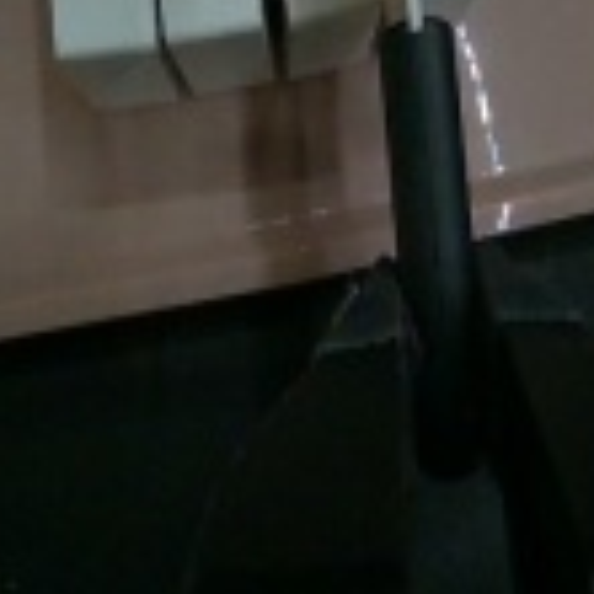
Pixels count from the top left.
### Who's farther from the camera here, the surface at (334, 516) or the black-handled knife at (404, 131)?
The black-handled knife at (404, 131)

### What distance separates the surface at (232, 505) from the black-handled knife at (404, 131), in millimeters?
55 millimeters

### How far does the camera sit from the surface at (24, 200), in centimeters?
19.9 centimeters

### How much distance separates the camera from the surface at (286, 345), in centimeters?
19.9 centimeters

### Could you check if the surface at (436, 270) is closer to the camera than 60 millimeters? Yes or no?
No

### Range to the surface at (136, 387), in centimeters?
19.8 centimeters

